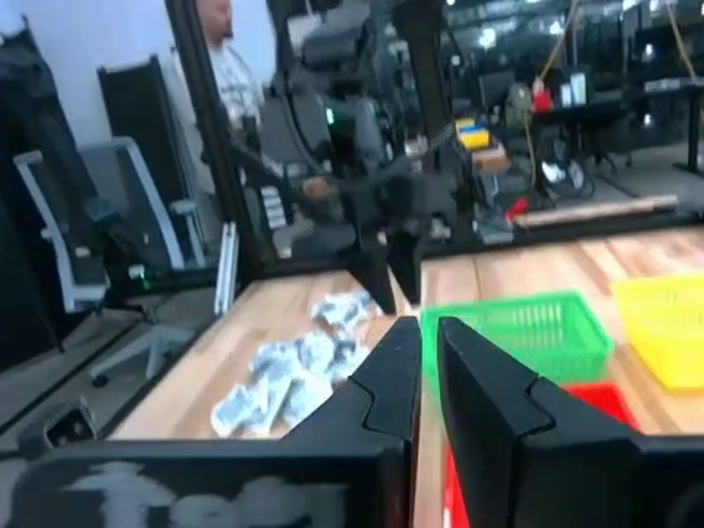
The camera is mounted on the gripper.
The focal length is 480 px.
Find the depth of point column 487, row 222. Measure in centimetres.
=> approximately 78.6 centimetres
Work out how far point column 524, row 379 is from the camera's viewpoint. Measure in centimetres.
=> approximately 7.4 centimetres
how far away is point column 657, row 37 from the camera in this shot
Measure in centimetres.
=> approximately 362.8 centimetres
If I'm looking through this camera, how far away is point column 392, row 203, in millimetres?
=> approximately 415 millimetres
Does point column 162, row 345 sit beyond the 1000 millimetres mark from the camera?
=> yep
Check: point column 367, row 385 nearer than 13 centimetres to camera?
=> yep
